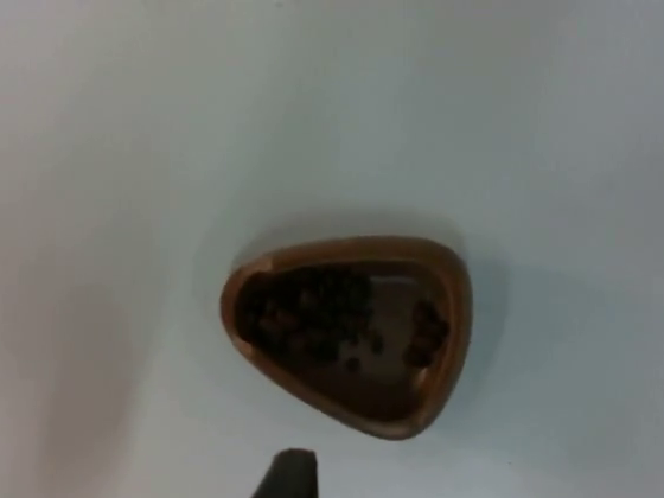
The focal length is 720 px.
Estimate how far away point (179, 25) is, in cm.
29.5
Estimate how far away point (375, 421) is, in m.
0.273
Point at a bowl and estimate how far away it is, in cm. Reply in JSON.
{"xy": [385, 397], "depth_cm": 28.0}
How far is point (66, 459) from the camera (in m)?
0.306
